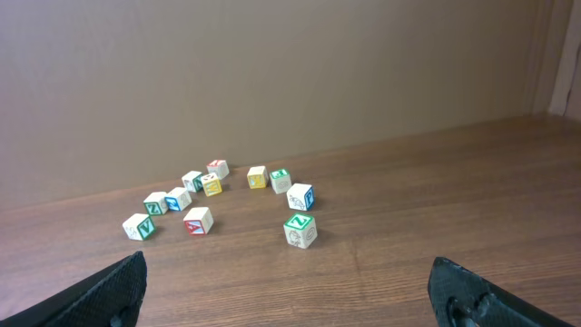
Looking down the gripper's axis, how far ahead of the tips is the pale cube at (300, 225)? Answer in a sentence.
The forward offset of the pale cube at (300, 225) from the gripper's fingertips along the gripper's axis is 23.6cm.
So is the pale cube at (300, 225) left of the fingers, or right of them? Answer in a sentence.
With respect to the fingers, the pale cube at (300, 225) is located on the right.
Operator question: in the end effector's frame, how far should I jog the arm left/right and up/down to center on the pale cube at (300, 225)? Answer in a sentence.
In the gripper's own frame, pointing the fingers straight at the pale cube at (300, 225) calls for a shift of 1.4cm to the right and 15.7cm down.
